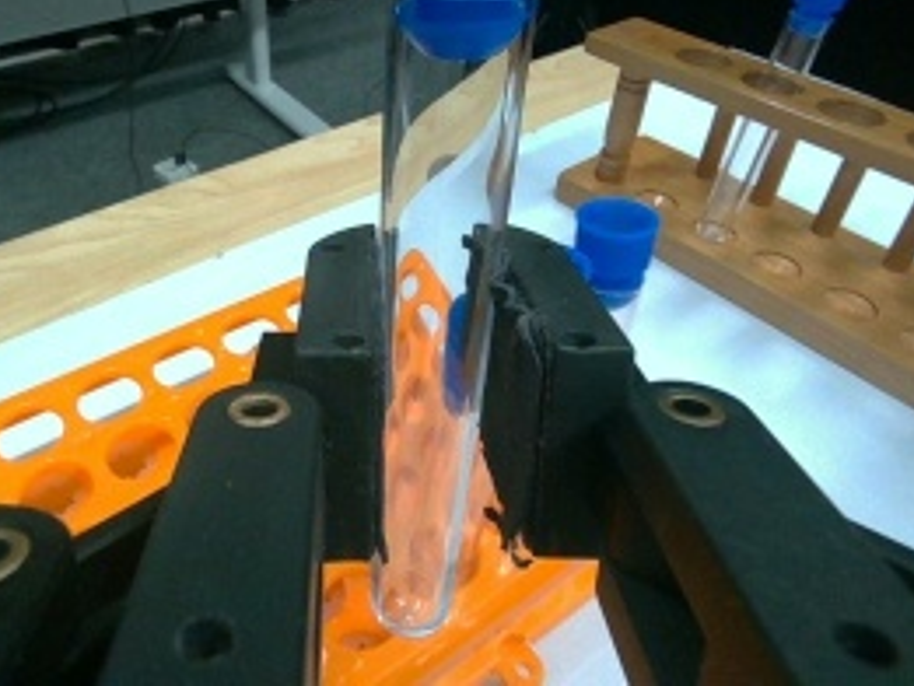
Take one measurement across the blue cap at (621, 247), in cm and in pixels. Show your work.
Physical size ≈ 1.5 cm
Opposite edges: (574, 235), (649, 254)
Size in the image = √((649 - 574)² + (254 - 235)²) = 77 px
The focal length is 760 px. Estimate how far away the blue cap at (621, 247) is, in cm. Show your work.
Depth = focal length · physical size / size in the image = 760 · 1.5 / 77 = 14.8 cm
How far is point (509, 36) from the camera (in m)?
0.062
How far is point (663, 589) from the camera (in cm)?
6.7
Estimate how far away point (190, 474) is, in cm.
6.1
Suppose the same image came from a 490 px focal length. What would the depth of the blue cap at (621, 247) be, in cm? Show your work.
Depth = focal length · physical size / size in the image = 490 · 1.5 / 77 = 9.5 cm
